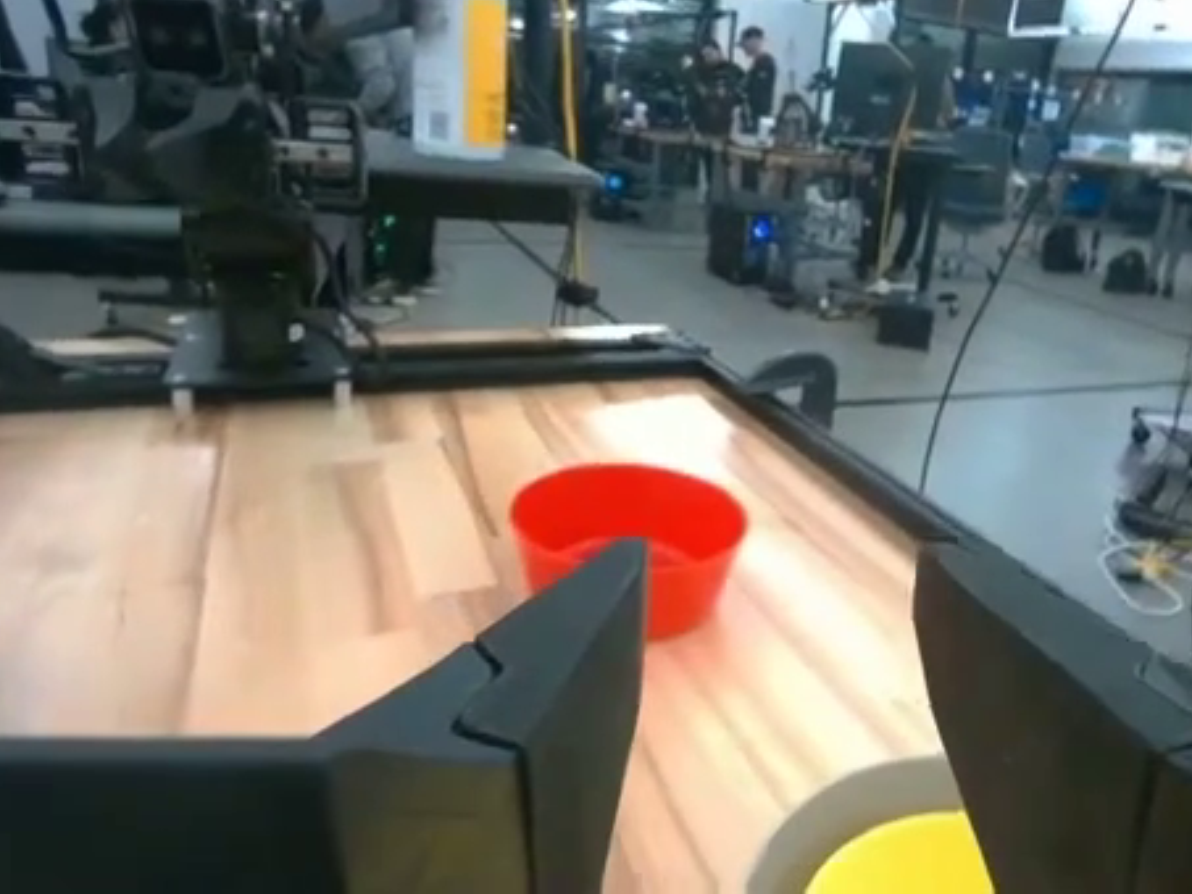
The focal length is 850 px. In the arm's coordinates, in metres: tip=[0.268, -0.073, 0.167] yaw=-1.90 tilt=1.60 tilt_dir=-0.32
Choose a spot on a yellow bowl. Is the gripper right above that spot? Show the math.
Yellow bowl: at (901, 858)
Where the gripper would land: below the image
Gap right in the image ~ 0.059 m
Gap up in the image ~ 0.104 m
Image right, in the arm's axes = (cos(yaw), sin(yaw)) = (cos(-1.90), sin(-1.90)) = (-0.323, -0.946)
Image up, in the arm's axes = (-sin(yaw), cos(yaw)) = (0.946, -0.323)
Move = gap right * image right + gap up * image up = 0.059 * (-0.323, -0.946) + 0.104 * (0.946, -0.323) = (0.079, -0.089) m
Goal = tip + move = (0.268, -0.073) + (0.079, -0.089) = (0.347, -0.162) m
Length of the move = sqrt(0.079**2 + (-0.089)**2) = 0.119 m
Lined up (within 0.02 m)? 0.119 >= 0.02, so no
